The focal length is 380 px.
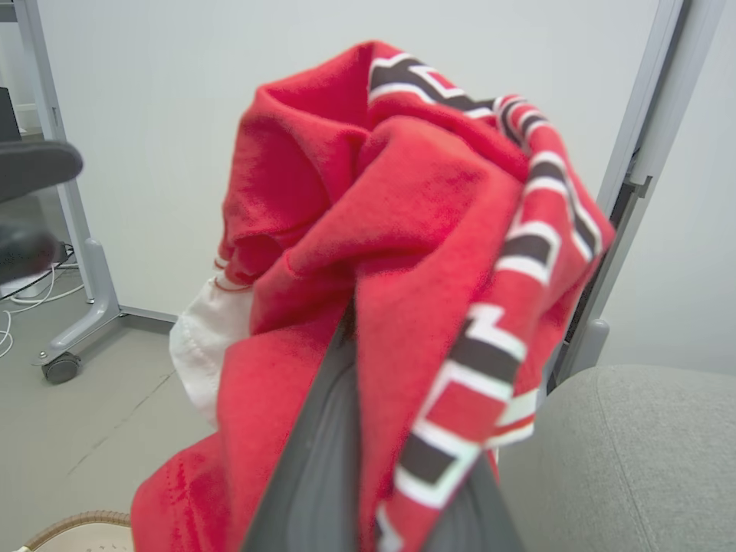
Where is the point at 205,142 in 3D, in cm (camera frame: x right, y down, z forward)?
(-28.4, -23.4, 66.5)

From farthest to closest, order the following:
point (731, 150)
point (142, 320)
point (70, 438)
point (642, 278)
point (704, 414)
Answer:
point (142, 320)
point (70, 438)
point (642, 278)
point (731, 150)
point (704, 414)

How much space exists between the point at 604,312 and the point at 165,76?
859mm

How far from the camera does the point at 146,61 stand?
0.62m

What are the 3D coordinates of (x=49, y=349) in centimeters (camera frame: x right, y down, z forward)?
(-64.4, 15.0, 76.9)

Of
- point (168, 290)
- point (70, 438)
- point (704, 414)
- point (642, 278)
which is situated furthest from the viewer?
point (168, 290)

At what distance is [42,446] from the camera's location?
652mm

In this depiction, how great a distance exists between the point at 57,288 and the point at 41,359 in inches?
17.00

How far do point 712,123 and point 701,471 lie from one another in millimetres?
483

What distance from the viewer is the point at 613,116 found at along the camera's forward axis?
0.51 metres

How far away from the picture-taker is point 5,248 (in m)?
0.10

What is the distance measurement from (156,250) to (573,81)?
820 millimetres

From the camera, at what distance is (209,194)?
0.71m

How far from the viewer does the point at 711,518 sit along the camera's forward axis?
0.23 metres

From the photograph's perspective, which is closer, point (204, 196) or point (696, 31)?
point (696, 31)

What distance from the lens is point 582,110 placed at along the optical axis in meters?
0.52

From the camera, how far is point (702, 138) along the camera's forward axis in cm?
49.4

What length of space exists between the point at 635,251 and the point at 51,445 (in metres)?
1.04

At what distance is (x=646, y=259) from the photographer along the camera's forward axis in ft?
1.94

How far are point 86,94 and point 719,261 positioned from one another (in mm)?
1121

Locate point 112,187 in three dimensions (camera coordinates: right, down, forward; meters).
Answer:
(-0.505, -0.175, 0.754)

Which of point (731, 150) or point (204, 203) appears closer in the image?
point (731, 150)

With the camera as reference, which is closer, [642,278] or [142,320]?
[642,278]
